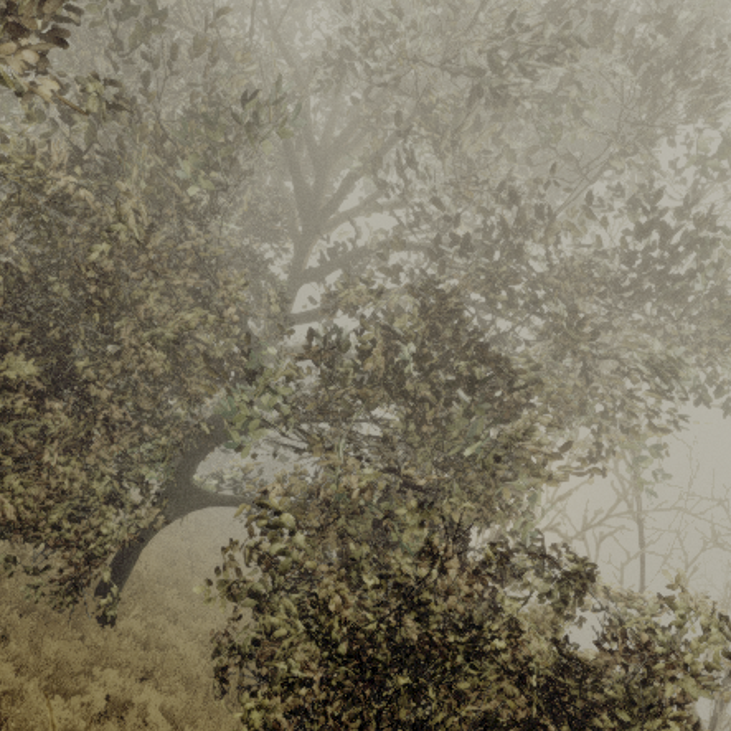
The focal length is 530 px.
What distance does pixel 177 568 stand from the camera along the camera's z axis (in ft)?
43.8

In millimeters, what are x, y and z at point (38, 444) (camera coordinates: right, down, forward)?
(-4179, 1013, 6265)

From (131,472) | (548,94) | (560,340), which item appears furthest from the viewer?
(131,472)

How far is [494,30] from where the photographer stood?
6.27 m

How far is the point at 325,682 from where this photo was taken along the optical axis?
3956mm

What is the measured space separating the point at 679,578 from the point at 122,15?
7.00 metres

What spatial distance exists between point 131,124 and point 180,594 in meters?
9.75

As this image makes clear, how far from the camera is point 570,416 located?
24.5ft

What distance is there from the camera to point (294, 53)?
37.8ft

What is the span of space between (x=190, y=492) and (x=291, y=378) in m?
5.09

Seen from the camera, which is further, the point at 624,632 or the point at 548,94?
the point at 548,94

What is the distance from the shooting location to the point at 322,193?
35.1 feet

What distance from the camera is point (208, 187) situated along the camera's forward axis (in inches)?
241

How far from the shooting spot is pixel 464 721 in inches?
147

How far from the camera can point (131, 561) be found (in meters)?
8.72

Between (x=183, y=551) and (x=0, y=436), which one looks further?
(x=183, y=551)

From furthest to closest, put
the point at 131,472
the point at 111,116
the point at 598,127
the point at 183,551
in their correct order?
the point at 183,551 > the point at 598,127 > the point at 131,472 > the point at 111,116

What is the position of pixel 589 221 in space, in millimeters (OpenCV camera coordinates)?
(5335, -3456, 13674)

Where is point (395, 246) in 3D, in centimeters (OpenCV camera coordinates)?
(38, -173, 792)

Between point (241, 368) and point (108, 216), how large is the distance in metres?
3.15

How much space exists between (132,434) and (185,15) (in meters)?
6.66

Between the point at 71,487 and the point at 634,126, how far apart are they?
8555mm

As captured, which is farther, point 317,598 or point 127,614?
point 127,614
